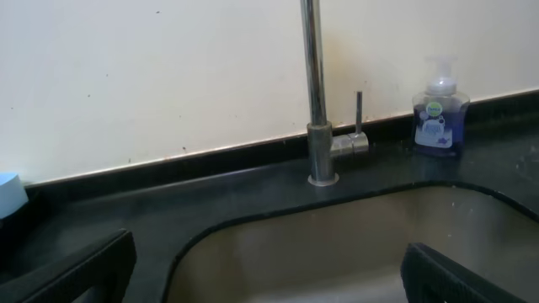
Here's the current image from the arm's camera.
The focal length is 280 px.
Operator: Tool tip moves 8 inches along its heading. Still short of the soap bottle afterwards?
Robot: yes
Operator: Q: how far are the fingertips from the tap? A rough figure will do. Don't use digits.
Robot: thirteen inches
